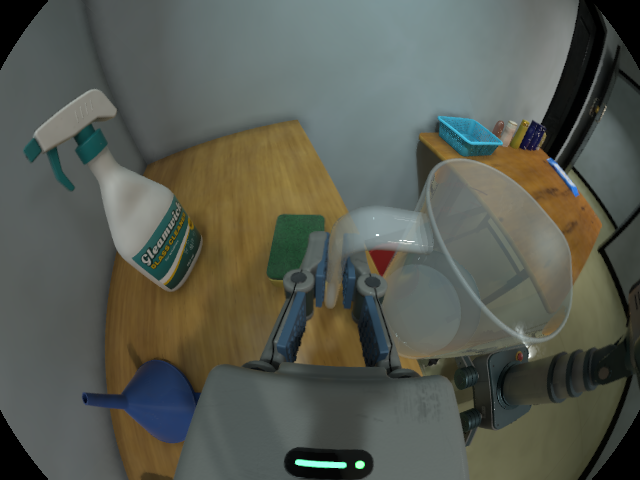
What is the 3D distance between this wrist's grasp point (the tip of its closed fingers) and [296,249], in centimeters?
13.1

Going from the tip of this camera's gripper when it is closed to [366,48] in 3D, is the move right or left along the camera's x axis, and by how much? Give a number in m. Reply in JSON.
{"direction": "right", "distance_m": 0.109}

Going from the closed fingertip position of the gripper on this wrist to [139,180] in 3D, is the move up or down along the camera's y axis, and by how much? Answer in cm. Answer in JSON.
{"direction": "up", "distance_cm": 7.6}

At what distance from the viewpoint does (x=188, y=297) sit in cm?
25.7

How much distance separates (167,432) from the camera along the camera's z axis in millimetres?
132

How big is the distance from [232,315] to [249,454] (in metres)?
0.240

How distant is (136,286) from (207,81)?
0.457 meters

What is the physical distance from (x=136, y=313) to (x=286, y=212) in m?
0.293

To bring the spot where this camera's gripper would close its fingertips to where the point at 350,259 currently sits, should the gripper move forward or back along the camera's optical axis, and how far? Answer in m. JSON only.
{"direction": "back", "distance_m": 0.019}

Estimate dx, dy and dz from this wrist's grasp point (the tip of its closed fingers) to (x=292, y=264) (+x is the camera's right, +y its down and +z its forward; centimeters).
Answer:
(-4.1, 1.6, 11.4)

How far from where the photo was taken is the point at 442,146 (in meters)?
0.608

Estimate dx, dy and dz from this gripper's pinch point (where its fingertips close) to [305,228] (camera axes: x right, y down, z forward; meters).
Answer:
(-0.028, -0.027, 0.143)

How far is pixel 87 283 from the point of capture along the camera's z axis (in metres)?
0.203

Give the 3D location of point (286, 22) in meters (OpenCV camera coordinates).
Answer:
(-0.074, -0.478, 0.305)

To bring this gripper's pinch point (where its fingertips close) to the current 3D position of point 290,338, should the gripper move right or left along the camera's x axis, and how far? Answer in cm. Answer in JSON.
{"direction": "left", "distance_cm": 2.1}

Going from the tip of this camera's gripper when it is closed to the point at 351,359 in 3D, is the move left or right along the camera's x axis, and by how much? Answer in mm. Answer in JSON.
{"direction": "right", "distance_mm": 26}

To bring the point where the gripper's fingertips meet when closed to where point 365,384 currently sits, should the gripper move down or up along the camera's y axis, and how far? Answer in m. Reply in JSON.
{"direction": "down", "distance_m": 0.025}

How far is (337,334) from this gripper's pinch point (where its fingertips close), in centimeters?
13.7

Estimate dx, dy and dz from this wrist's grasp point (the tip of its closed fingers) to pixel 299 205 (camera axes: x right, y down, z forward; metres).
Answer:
(-0.042, -0.068, 0.209)

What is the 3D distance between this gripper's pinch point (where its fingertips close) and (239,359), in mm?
181
